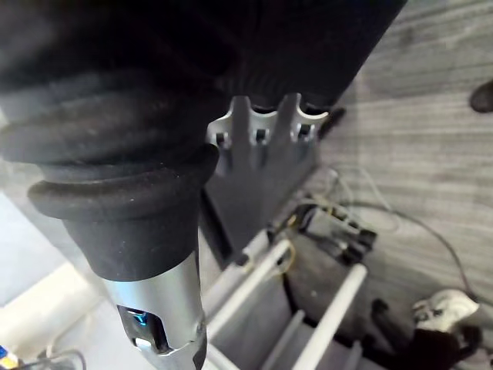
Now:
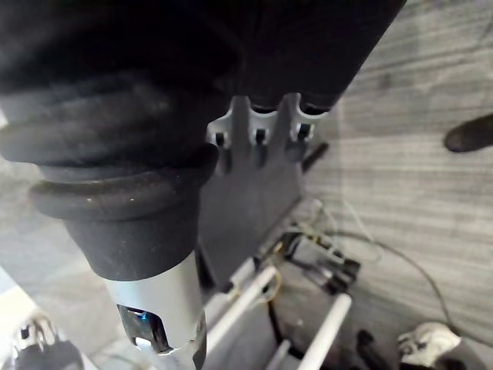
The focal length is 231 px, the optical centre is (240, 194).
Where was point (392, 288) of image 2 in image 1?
[409, 257]
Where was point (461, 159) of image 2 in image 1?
[487, 119]
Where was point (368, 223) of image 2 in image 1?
[386, 192]
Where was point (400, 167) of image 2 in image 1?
[421, 131]
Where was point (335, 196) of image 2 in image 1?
[351, 165]
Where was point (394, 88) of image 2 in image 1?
[416, 43]
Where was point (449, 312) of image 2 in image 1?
[468, 279]
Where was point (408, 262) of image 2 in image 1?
[426, 230]
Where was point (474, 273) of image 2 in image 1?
out of view
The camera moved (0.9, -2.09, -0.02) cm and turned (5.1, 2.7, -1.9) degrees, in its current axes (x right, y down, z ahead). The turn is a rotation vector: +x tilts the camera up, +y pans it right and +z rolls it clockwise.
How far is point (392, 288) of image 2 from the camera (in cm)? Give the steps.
Same point in image 1: (409, 257)
Lens distortion: small
Without the rotation = (409, 257) rotated by (-5.1, -2.7, 1.9) degrees = (395, 283)
Shift in y = 283 − 288 = -5 px, too small to triangulate
Depth ≈ 86.0 cm
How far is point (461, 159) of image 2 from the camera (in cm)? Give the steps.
Same point in image 1: (487, 119)
Lens distortion: too large to triangulate
Depth ≈ 54.2 cm
